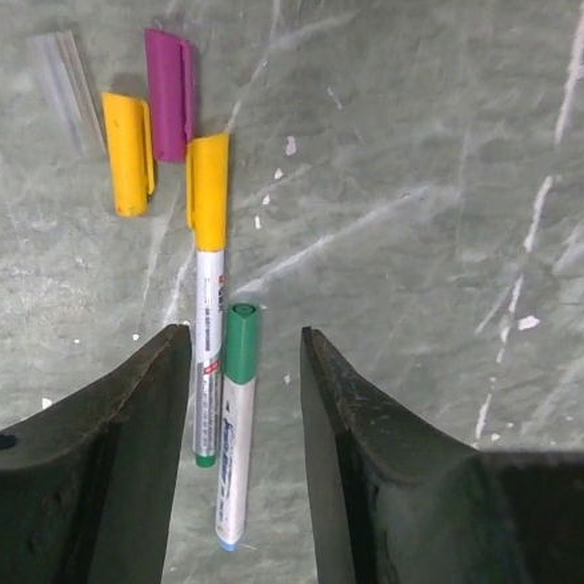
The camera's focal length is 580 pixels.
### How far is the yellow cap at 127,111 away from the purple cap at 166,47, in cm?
2.4 cm

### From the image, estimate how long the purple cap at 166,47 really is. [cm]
4.1 cm

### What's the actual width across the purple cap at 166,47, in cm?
1.4 cm

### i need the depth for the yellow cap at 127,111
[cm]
18.6 cm

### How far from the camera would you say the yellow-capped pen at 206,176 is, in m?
0.196 m

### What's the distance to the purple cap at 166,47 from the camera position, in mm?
179 mm

